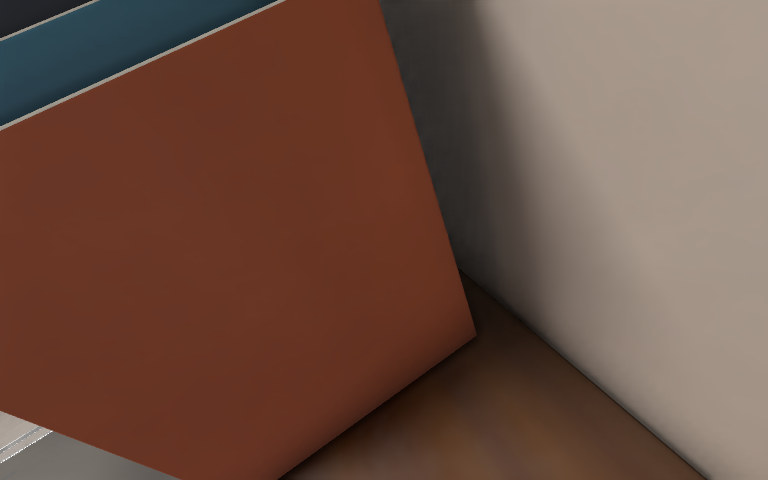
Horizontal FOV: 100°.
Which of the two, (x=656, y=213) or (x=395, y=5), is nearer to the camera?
(x=656, y=213)

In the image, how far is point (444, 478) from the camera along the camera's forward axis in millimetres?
172

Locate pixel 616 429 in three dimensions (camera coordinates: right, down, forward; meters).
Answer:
(0.117, 0.095, 0.163)

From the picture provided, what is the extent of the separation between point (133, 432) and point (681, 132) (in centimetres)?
21.8

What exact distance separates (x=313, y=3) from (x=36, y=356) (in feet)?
0.477

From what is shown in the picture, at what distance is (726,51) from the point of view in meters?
0.065

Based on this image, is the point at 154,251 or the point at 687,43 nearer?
the point at 687,43

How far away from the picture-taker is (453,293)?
19.1cm

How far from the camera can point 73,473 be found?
1286 millimetres

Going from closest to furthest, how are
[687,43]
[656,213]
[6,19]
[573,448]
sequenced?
[687,43] → [656,213] → [6,19] → [573,448]

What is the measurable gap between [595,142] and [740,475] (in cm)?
14.2

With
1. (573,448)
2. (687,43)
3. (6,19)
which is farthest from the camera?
(573,448)

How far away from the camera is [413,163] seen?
0.138 meters

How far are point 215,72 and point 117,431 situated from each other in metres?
0.148

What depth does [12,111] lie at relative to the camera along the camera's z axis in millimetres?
106

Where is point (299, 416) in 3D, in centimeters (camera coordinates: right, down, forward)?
(-4.7, 9.9, 18.1)

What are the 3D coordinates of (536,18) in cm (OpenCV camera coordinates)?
(4.5, -6.5, 9.6)

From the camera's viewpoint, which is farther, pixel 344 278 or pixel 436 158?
pixel 436 158

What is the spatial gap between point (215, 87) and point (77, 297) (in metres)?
0.082

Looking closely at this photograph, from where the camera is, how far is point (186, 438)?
153mm

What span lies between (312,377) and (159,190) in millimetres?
117

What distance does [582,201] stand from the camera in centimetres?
11.9

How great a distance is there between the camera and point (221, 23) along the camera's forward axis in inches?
4.66
